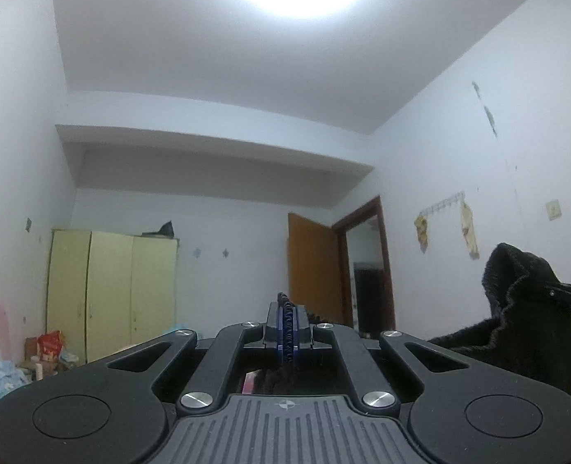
Not the pixel distance, the real one: how far is point (512, 174) from point (261, 77)? 1.74 m.
Is point (304, 236) at a shallower depth than point (154, 36)? No.
Which is the more faraway one, point (352, 94) or point (260, 5)? Point (352, 94).
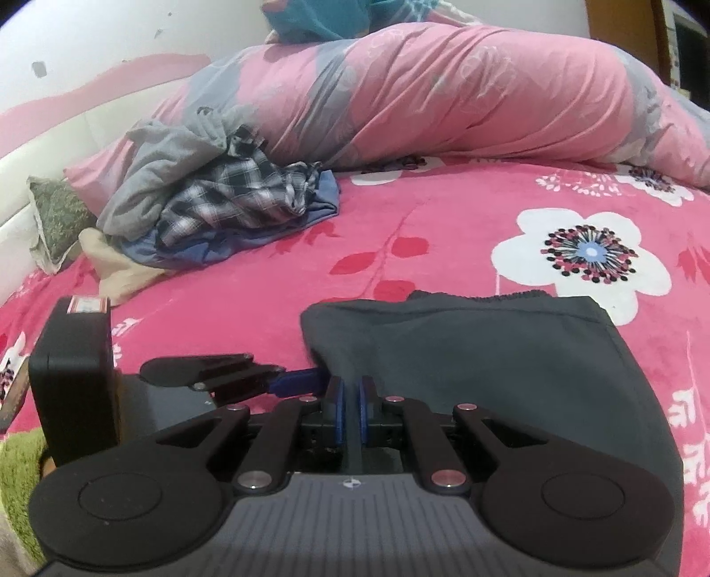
Not the pixel distance, the real one: how far is point (163, 332) from point (196, 173)? 0.27 m.
Is point (552, 214) at a shallower depth than point (440, 546)? No.
Which is the more faraway one, point (196, 173) or point (249, 387)? Point (196, 173).
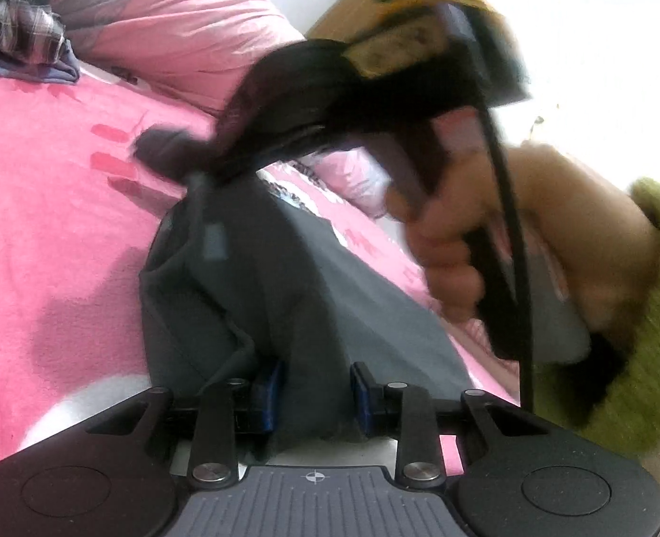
Not the pixel distance, the real one: how far is point (533, 225) from point (430, 153)? 0.04 m.
Is point (273, 335) at a shallower depth than point (544, 27)? Yes.
Which is the more faraway one, point (280, 365) or point (533, 225)? Point (280, 365).
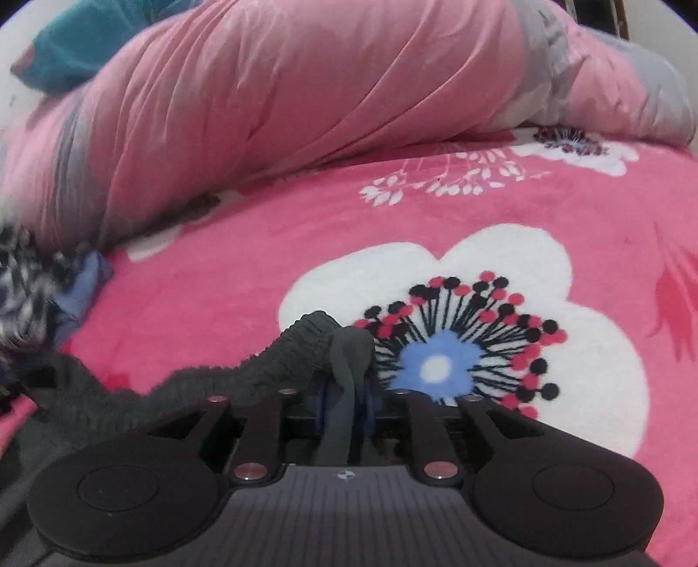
Not the pixel distance, the real one: how far is point (363, 85) from point (575, 100)? 0.32 m.
Is point (619, 278) at a shallower depth than point (531, 150)? Yes.
Which is the more faraway one, point (575, 100) or point (426, 536)? Point (575, 100).
